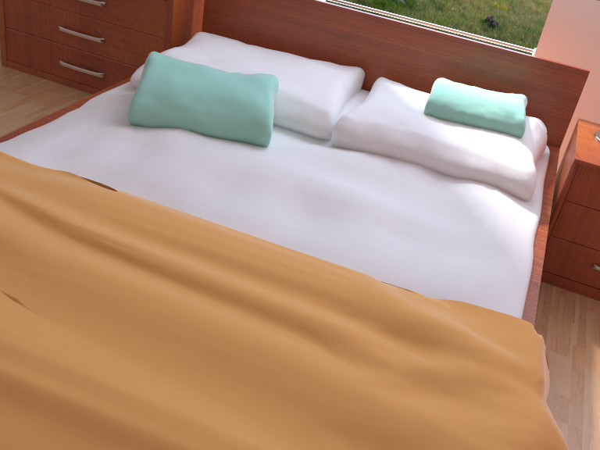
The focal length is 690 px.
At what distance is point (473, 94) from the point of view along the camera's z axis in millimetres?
2201

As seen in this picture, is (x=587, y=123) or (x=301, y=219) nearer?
(x=301, y=219)

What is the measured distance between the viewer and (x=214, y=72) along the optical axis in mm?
2088

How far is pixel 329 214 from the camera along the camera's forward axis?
1.73 metres

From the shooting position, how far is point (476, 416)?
1.16m

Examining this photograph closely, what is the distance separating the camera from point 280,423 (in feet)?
3.63

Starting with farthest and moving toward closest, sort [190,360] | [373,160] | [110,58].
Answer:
[110,58], [373,160], [190,360]

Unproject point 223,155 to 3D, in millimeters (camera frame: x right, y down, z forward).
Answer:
(-208, -189, 1875)

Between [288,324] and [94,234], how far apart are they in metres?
0.45

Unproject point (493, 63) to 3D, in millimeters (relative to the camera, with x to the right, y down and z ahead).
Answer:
(668, -557, 2392)

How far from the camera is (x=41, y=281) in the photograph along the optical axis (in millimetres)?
1297

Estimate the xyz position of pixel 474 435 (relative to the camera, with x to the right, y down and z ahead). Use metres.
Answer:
(0.28, 0.34, 1.12)

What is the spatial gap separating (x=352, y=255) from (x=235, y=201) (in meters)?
0.34

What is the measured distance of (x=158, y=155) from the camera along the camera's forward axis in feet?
6.01

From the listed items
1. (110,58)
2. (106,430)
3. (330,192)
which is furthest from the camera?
(110,58)

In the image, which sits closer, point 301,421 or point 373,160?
point 301,421

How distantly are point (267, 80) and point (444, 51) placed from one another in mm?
715

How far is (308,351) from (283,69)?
1.34 metres

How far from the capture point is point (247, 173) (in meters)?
1.81

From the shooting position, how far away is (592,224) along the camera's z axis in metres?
2.06

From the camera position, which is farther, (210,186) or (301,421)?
(210,186)

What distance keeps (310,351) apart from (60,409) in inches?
16.9

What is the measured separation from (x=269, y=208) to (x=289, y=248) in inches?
7.9
